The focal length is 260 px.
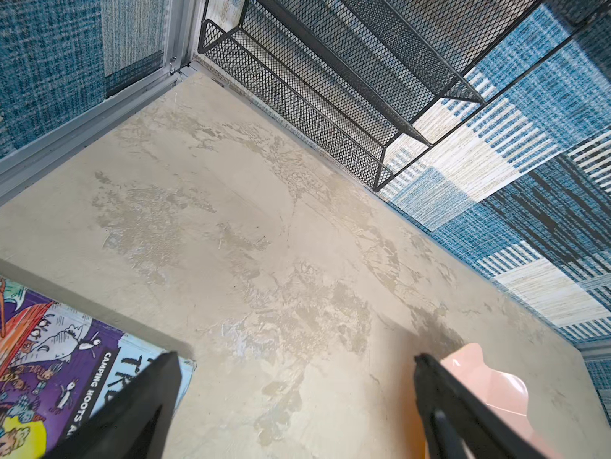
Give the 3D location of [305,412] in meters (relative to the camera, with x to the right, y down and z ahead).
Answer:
(-0.001, 0.185, 0.285)

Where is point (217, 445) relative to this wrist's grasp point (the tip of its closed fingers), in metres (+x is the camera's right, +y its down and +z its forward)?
(-0.074, 0.133, 0.138)

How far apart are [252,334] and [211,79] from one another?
415mm

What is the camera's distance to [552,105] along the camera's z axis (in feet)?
1.323

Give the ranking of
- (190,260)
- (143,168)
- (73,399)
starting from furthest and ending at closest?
(143,168) > (190,260) > (73,399)

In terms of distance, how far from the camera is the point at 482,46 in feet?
1.132

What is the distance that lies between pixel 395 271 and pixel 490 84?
1.030ft

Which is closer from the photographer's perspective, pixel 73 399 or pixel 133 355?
pixel 73 399

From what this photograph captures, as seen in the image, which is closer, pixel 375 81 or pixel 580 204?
pixel 375 81

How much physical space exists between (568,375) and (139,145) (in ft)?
3.135

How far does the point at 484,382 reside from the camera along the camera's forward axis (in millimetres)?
392

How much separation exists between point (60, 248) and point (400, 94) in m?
0.495

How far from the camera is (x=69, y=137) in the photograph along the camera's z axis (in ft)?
1.039

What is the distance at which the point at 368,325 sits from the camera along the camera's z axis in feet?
1.257

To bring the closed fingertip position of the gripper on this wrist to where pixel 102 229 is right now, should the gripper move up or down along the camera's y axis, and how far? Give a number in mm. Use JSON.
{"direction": "up", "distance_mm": 48}

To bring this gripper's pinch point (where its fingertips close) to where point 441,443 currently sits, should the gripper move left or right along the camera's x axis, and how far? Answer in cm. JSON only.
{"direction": "right", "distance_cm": 4.7}

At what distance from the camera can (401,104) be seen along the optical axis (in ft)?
1.443

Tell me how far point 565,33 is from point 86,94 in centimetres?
65.2

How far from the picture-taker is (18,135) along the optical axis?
282mm

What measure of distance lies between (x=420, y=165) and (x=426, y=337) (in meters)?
0.299

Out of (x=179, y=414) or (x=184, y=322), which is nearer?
(x=179, y=414)

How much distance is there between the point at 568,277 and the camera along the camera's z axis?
61.2 cm

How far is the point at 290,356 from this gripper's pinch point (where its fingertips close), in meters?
0.226

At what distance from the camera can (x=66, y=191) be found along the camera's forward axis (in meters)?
0.256

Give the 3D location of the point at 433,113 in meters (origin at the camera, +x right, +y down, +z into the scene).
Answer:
(0.221, -0.190, 0.451)

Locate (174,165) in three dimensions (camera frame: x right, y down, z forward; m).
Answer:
(-0.176, -0.081, 0.335)

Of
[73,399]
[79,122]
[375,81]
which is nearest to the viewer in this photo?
[73,399]
